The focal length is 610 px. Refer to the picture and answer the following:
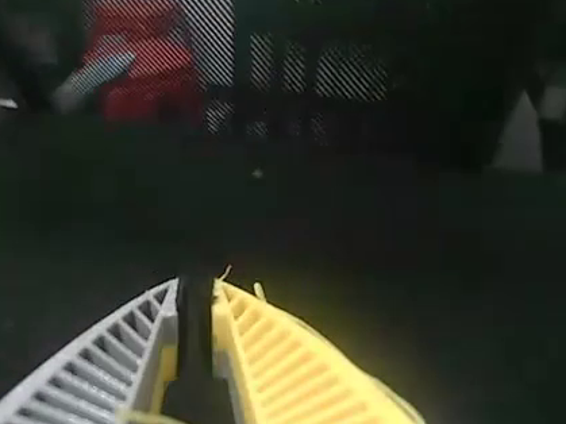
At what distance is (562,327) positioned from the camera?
1.045ft

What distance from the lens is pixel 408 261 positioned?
360 mm

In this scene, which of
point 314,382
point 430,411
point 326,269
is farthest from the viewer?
point 326,269

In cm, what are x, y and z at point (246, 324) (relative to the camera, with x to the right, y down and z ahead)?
(-0.7, 2.1, 11.6)

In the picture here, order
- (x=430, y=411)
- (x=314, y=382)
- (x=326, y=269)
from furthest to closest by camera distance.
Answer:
(x=326, y=269)
(x=430, y=411)
(x=314, y=382)

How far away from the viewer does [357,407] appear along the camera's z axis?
3.68 inches

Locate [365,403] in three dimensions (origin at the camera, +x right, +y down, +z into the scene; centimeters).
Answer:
(1.2, 2.8, 9.4)

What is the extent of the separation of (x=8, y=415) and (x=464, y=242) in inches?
12.78

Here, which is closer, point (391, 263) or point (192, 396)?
point (192, 396)

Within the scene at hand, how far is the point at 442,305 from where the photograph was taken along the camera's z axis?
0.33m

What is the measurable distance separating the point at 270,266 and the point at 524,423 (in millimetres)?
150

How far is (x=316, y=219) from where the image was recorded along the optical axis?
39.5 centimetres

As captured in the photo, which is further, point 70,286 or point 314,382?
point 70,286

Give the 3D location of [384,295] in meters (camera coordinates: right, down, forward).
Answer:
(0.054, 0.044, 0.337)

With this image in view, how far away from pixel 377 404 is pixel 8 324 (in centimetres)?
27.1

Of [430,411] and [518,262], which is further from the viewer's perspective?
[518,262]

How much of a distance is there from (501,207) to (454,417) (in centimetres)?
17.7

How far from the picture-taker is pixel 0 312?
321 millimetres

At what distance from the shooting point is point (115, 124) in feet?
1.67

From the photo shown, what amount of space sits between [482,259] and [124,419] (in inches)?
12.00

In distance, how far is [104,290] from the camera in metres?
0.34

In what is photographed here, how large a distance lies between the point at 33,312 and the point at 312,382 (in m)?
0.26

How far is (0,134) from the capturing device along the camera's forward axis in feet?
1.62
